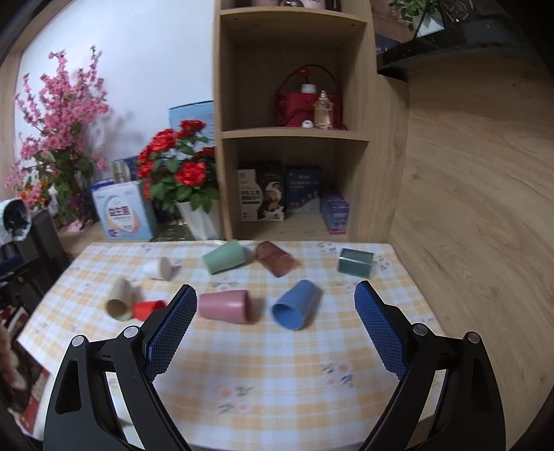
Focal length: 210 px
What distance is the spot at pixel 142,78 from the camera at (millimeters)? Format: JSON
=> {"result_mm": 679}
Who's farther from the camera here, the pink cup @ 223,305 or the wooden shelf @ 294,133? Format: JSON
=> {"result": "wooden shelf"}
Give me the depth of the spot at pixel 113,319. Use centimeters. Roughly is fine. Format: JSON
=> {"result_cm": 39}
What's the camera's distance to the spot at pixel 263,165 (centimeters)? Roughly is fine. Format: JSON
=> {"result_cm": 82}
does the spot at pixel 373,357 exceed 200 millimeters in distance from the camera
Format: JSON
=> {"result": true}
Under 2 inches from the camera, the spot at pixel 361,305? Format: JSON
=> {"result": false}
